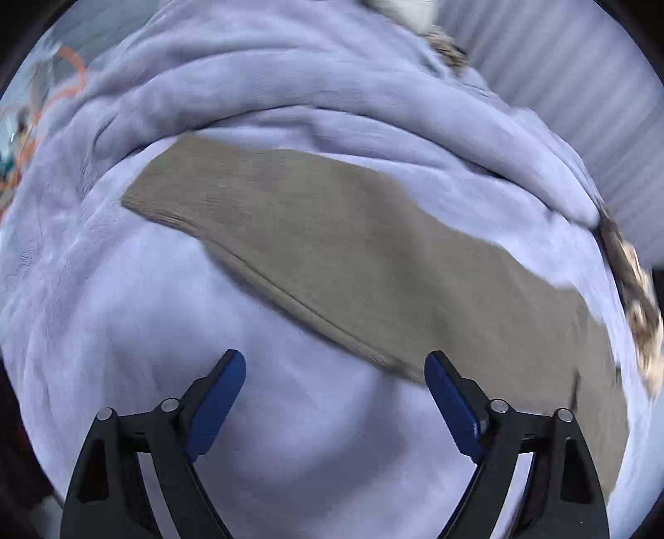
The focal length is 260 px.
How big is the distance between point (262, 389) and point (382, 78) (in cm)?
25.8

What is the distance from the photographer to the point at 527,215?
0.270 metres

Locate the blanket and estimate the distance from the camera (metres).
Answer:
(124, 331), 0.095 metres

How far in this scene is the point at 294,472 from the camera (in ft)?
0.305

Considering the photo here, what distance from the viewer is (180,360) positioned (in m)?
0.101

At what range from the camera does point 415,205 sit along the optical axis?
17.5 cm

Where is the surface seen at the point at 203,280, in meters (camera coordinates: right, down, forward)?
(-0.068, -0.002, 0.121)

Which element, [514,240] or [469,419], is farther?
[514,240]

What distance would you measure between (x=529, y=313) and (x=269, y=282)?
0.207 meters

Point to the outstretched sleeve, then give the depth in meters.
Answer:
(332,245), 0.144 meters

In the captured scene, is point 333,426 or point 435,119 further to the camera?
point 435,119

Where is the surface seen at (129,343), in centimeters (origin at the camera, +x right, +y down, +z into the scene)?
(-10.1, 3.0, 9.4)

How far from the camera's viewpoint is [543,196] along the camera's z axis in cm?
30.1

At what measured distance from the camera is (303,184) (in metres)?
0.154

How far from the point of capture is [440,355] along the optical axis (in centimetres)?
10.0

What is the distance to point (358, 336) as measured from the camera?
0.128 metres

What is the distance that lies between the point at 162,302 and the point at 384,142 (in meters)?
0.200

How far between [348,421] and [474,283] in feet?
0.411

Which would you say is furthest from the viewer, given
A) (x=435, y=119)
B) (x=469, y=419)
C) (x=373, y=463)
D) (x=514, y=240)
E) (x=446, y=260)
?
(x=514, y=240)
